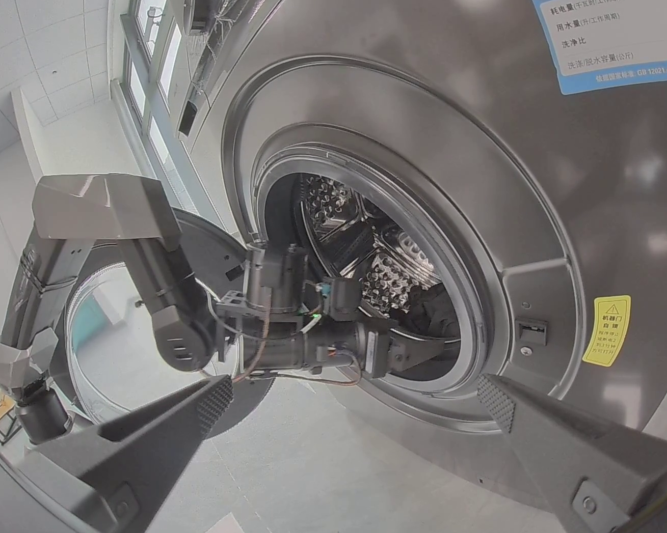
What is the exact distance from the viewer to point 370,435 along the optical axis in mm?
589

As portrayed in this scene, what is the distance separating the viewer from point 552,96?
6.8 cm

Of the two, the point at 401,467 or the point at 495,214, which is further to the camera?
the point at 401,467

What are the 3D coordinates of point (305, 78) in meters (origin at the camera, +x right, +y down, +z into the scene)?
(-0.021, -0.127, 0.153)

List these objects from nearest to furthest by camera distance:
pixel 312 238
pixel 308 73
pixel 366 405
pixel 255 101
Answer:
pixel 308 73
pixel 255 101
pixel 312 238
pixel 366 405

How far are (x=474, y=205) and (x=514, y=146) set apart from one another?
0.04 meters

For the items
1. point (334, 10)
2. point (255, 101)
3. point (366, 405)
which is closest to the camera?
point (334, 10)

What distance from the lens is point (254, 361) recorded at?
0.782 feet

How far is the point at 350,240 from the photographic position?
587mm

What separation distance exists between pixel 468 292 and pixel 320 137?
6.10 inches

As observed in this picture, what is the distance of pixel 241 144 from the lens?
276 millimetres

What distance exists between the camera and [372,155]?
0.16 metres

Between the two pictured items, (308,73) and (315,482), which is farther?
(315,482)

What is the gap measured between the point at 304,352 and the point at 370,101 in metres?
0.22

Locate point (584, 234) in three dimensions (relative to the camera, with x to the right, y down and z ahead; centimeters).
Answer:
(11.1, -1.2, 8.7)

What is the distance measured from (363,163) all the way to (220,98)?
190 mm

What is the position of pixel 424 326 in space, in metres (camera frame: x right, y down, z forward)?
(0.167, 0.113, 0.468)

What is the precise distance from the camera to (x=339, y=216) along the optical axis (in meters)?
0.60

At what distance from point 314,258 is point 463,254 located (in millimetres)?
313

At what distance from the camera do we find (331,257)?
0.49 meters

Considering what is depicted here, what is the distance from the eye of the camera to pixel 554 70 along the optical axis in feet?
0.20

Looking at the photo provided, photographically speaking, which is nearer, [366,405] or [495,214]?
[495,214]

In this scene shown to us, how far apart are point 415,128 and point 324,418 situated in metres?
0.76
